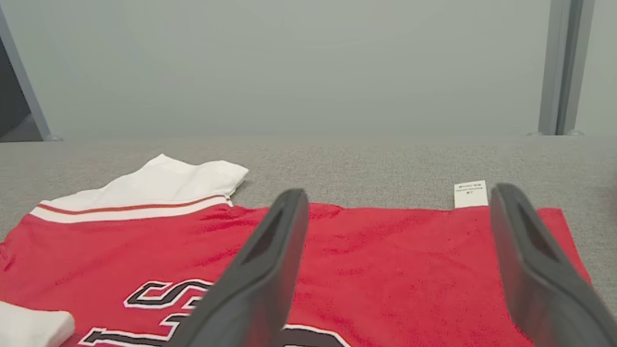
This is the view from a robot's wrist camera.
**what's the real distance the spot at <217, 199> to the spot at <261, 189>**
Around 1.8 inches, point to point.

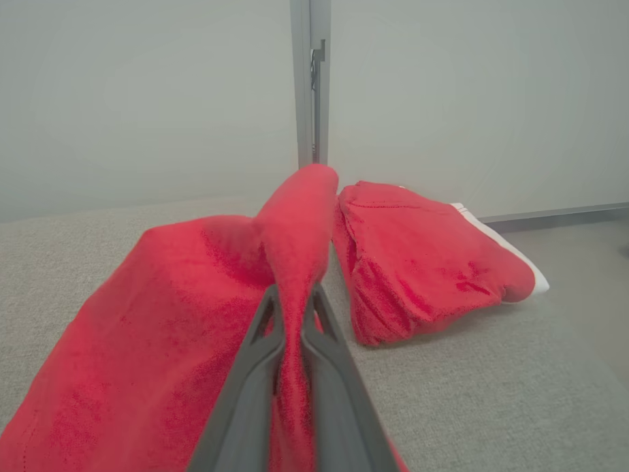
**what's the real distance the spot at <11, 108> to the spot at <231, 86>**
Around 15.9 inches, point to point.

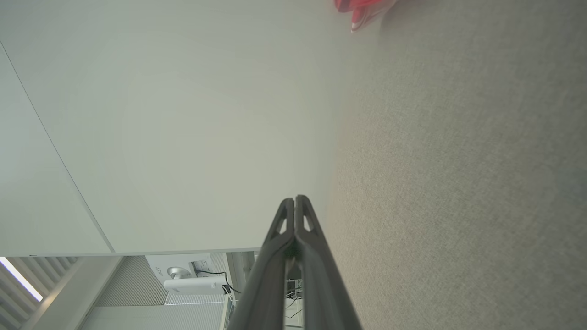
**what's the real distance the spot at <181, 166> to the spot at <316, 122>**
Around 20.0 inches, point to point.

